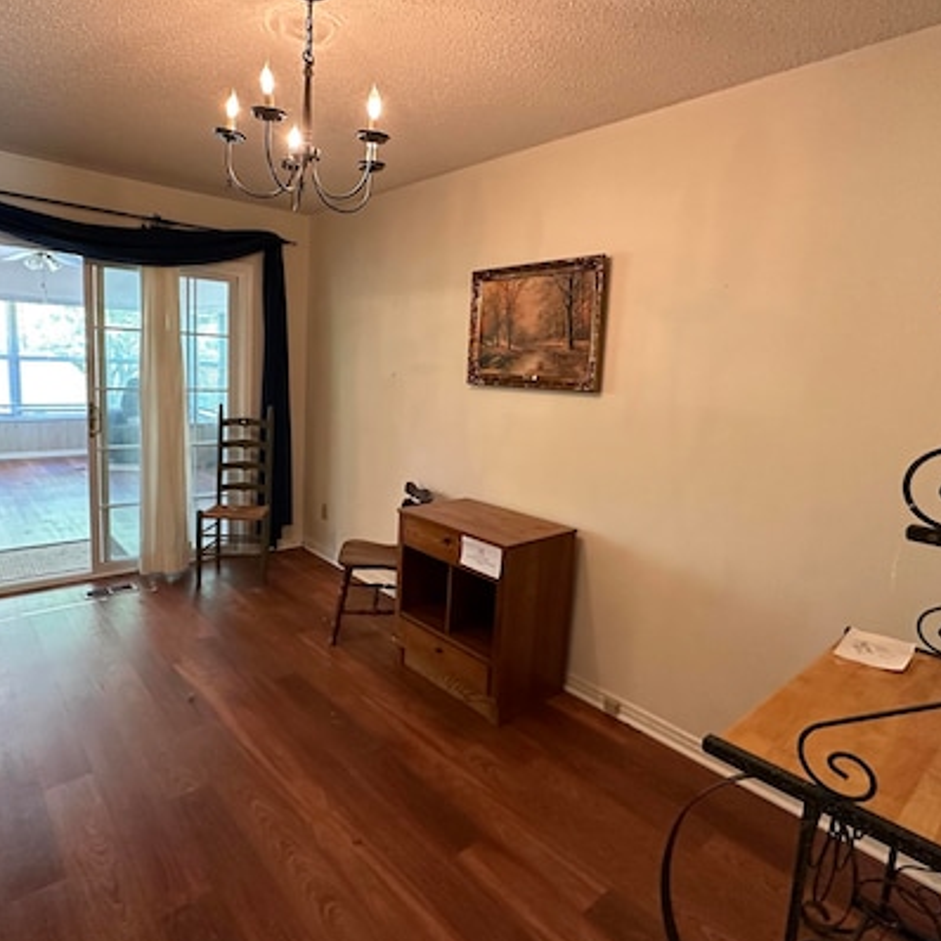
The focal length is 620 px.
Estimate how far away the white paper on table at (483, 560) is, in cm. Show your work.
Edges: (459, 549), (502, 565)
True size ≈ 18.7 cm
Size in the image = √((502 − 459)² + (565 − 549)²) = 46 px
Depth = focal length × true size / size in the image = 620 × 18.7 / 46 = 252.0 cm
